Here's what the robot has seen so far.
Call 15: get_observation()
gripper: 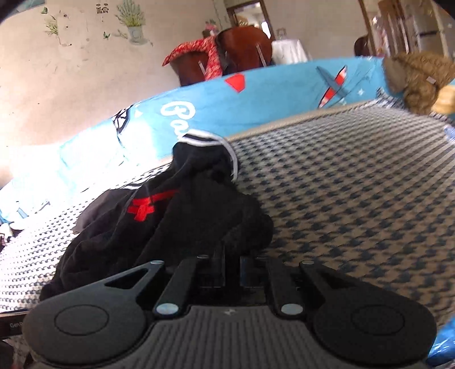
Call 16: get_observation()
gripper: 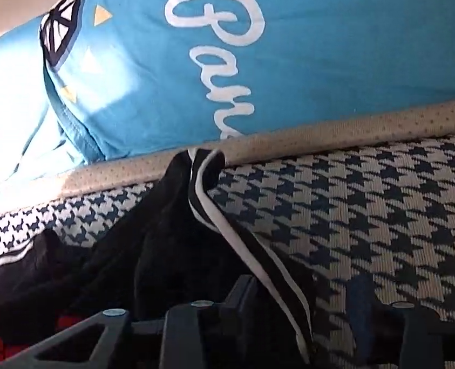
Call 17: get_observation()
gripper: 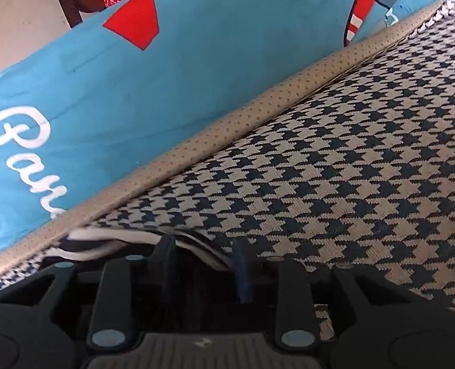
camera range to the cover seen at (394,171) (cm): 22.8
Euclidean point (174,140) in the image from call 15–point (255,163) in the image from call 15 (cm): 25.2
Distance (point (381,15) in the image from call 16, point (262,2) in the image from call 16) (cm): 9.9
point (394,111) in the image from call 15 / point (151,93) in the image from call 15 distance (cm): 150.5
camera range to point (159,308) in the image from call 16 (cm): 19.0
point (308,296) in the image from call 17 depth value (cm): 7.5
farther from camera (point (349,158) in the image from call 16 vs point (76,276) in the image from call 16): point (349,158) in the image from call 16
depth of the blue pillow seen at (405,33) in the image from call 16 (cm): 28.9
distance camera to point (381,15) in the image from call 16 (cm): 28.9
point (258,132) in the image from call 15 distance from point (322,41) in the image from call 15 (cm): 359.8
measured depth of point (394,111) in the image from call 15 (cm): 44.9
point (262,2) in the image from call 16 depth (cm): 30.8
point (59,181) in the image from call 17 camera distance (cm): 32.0
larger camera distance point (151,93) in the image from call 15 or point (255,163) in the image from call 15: point (151,93) in the image from call 15
